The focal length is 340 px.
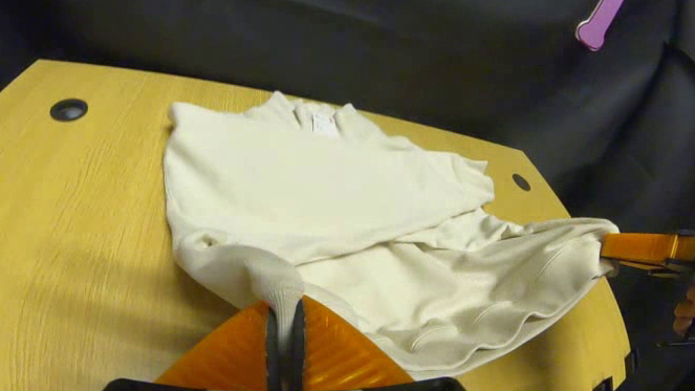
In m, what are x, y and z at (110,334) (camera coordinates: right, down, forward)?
(-0.168, 0.125, 0.184)

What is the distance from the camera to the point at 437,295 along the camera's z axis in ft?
1.042

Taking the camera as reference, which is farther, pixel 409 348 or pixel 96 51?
pixel 96 51

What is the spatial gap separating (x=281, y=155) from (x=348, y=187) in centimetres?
8.5

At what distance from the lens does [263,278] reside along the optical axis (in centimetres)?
14.9

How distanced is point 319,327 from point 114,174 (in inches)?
11.24

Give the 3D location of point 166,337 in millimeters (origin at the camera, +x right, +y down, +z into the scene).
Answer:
(-129, 126, 205)

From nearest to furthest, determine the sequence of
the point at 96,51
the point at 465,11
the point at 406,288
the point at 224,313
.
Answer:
the point at 224,313
the point at 406,288
the point at 96,51
the point at 465,11

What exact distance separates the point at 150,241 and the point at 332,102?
0.407m

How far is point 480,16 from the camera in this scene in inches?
18.10

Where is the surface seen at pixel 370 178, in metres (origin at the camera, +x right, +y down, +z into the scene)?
(0.028, -0.022, 0.401)

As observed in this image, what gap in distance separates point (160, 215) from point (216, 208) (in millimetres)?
54

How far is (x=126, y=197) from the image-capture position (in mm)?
270

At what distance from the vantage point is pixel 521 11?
45.7cm

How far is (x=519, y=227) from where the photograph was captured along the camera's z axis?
413 millimetres

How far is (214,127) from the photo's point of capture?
333mm

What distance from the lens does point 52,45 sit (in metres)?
0.332

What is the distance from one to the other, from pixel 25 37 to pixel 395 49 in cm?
63.8

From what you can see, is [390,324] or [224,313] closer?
[224,313]

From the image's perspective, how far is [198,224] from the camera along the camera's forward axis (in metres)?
0.272

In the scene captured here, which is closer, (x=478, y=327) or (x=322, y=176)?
(x=478, y=327)

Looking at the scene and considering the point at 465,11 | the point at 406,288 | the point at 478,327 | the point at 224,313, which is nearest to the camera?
the point at 224,313

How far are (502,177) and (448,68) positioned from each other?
25.0cm
